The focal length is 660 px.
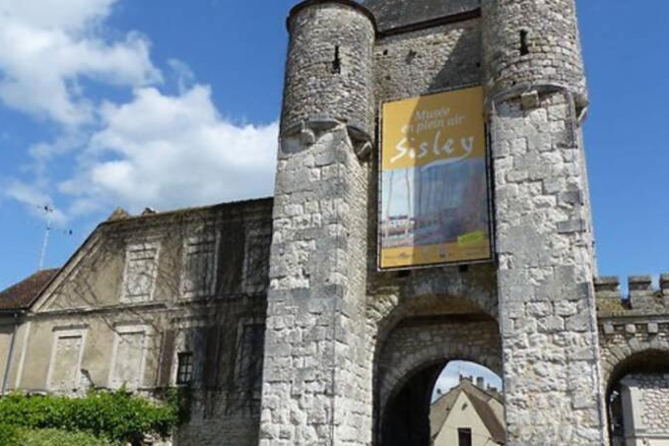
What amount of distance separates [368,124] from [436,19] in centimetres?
296

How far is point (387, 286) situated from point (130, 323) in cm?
678

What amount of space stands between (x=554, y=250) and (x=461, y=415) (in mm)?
23298

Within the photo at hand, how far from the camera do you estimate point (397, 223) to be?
499 inches

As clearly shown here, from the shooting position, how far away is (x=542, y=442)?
979 cm

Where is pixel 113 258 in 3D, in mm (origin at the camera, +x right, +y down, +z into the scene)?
(-5672, 910, 17000)

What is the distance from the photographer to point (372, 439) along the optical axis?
484 inches

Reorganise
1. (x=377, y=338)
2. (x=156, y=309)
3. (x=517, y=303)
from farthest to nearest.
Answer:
(x=156, y=309), (x=377, y=338), (x=517, y=303)

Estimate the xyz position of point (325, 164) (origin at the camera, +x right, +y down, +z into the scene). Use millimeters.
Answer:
(-166, -1094, 12458)

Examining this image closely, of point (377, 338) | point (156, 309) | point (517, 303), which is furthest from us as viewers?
point (156, 309)

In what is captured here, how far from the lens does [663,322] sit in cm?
1150

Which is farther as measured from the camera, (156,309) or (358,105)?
(156,309)

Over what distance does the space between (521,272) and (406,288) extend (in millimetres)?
2495

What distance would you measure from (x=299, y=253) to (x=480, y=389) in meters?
28.6

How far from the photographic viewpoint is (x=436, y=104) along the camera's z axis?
13296mm

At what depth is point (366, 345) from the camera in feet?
40.7

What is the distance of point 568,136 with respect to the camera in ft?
36.5

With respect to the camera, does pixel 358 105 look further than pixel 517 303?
Yes

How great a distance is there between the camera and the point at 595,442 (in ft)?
31.1

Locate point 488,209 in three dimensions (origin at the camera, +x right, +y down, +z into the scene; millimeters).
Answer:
(2776, -250, 11960)

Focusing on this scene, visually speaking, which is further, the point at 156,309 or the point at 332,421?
the point at 156,309

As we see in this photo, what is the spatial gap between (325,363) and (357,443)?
1669 millimetres

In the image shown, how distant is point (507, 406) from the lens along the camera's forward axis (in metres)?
10.2
